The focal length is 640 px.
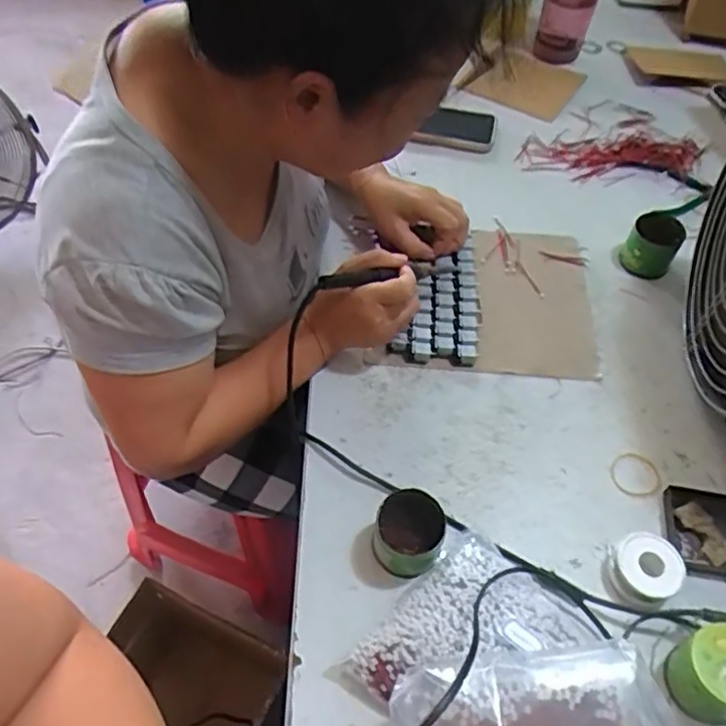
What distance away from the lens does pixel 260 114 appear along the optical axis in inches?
20.58

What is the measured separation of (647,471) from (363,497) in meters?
0.265

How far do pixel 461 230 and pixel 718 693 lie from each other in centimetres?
48.2

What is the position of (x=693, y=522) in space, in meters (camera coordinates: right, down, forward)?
(0.288, 0.139, 0.561)

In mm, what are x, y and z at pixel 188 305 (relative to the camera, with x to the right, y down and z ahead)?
(-140, -46, 515)

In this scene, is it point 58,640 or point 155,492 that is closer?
point 58,640

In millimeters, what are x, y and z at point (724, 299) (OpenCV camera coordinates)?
(336, -59, 598)

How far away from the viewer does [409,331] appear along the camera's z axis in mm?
668

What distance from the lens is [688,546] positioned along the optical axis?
0.550m

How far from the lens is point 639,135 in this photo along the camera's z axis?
0.891 m

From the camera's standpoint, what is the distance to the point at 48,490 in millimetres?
1403

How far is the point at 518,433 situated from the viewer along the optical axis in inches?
24.41

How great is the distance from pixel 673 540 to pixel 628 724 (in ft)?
0.674

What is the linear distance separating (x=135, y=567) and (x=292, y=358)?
91.1 cm

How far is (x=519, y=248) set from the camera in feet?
2.532

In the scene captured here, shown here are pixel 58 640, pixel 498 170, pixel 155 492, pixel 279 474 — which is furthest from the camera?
pixel 155 492

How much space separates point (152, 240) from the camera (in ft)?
1.556

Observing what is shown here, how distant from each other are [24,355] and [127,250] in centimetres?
128.1

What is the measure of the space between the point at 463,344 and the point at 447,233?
5.24 inches

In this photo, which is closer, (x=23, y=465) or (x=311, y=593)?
(x=311, y=593)

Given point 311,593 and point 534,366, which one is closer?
point 311,593

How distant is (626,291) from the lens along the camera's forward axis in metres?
0.734

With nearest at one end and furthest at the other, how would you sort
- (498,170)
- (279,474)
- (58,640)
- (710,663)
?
(58,640) < (710,663) < (279,474) < (498,170)
